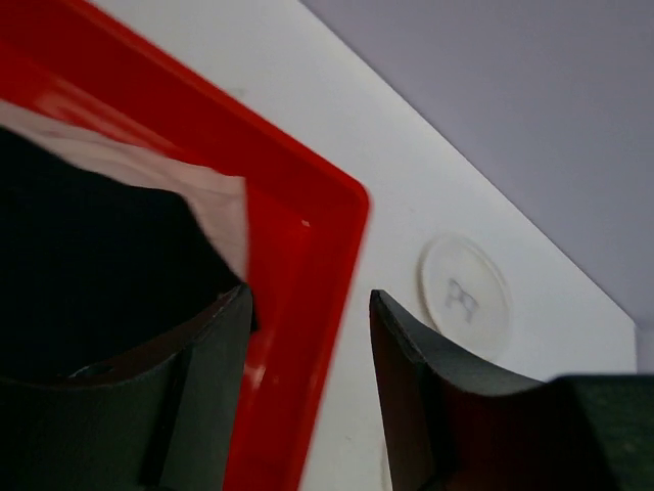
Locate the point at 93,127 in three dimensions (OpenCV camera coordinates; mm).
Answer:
(-181, -94, 309)

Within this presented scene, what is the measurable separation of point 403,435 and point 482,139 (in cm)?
54.0

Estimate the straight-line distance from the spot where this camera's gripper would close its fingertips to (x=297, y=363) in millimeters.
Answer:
174

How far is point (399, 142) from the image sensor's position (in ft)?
1.681

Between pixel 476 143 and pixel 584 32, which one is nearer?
pixel 584 32

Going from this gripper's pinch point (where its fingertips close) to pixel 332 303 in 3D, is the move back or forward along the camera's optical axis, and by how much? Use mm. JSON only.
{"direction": "forward", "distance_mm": 160}

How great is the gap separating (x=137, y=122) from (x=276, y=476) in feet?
0.955

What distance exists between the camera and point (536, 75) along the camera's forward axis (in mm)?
451

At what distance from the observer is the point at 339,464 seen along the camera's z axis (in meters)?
0.365

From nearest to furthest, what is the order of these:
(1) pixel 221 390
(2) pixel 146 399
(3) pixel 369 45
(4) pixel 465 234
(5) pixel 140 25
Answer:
(2) pixel 146 399
(1) pixel 221 390
(5) pixel 140 25
(3) pixel 369 45
(4) pixel 465 234

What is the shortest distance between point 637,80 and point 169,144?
479 millimetres

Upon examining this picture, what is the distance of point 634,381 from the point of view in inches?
1.29

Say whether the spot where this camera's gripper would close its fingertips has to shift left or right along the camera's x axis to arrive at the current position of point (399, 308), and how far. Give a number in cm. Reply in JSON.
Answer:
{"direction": "right", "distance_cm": 2.8}

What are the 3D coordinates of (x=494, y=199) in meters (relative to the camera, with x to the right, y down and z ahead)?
(0.256, -0.073, 0.606)

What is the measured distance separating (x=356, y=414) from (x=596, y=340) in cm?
53.8

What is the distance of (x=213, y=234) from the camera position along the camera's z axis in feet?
1.106

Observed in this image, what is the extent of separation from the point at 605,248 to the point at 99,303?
0.719 metres

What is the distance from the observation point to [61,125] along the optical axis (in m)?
0.286

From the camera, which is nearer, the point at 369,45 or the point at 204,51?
the point at 204,51

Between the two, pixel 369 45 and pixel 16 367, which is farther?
pixel 369 45

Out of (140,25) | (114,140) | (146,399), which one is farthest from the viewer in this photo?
(140,25)

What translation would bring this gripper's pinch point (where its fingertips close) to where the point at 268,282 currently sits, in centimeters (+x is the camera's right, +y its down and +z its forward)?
(-4.6, 1.3, 21.1)

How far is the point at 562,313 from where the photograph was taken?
2.116ft

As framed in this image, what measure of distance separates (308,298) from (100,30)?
0.243 m

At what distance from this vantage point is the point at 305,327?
1.060ft

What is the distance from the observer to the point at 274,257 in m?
0.371

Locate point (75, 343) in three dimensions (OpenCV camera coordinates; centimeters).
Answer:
(-15.8, 6.0, 25.0)
